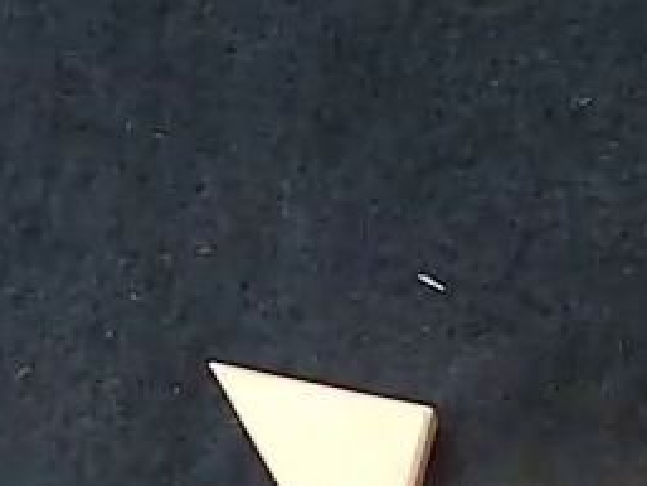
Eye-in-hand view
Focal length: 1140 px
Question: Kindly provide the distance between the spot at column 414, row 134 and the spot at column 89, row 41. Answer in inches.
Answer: 2.5

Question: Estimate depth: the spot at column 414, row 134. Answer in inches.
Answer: 7.5

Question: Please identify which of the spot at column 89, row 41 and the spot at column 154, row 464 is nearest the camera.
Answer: spot at column 154, row 464

